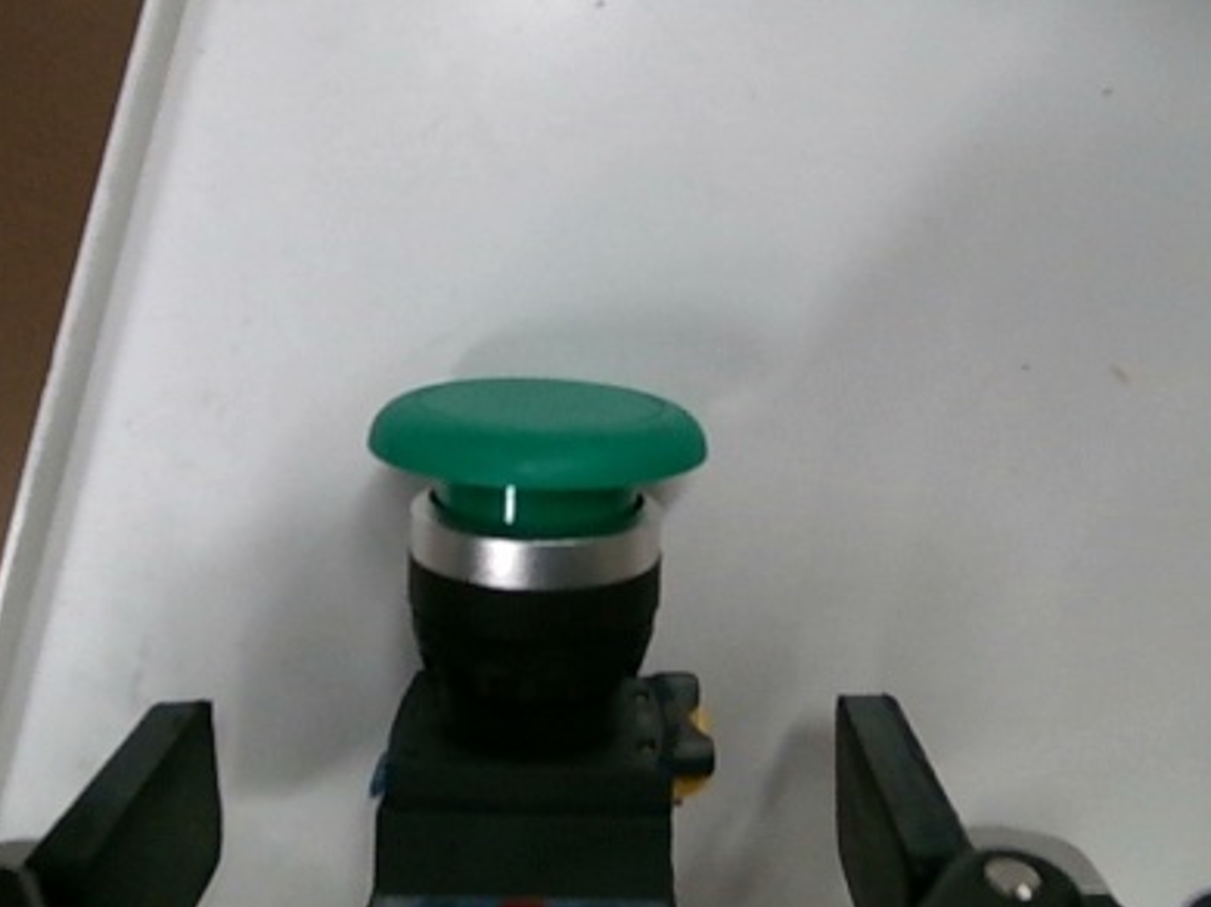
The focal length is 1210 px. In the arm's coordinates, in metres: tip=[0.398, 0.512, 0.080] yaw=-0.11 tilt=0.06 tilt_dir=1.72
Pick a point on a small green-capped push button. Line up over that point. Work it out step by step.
Small green-capped push button: pixel (532, 455)
Spot straight below the gripper: (527, 740)
Gap right in the picture ≈ 0.003 m
Gap up in the picture ≈ 0.045 m
Picture right, in the arm's axes = (cos(yaw), sin(yaw)) = (cos(-0.11), sin(-0.11)) = (0.994, -0.110)
Picture up, in the arm's axes = (-sin(yaw), cos(yaw)) = (0.110, 0.994)
Move = gap right * picture right + gap up * picture up = 0.003 * (0.994, -0.110) + 0.045 * (0.110, 0.994) = (0.008, 0.044) m
Goal = tip + move = (0.398, 0.512) + (0.008, 0.044) = (0.406, 0.556) m
Length of the move = sqrt(0.008^2 + 0.044^2) = 0.045 m
Lined up already (within 0.02 m)? 0.045 >= 0.02, so no
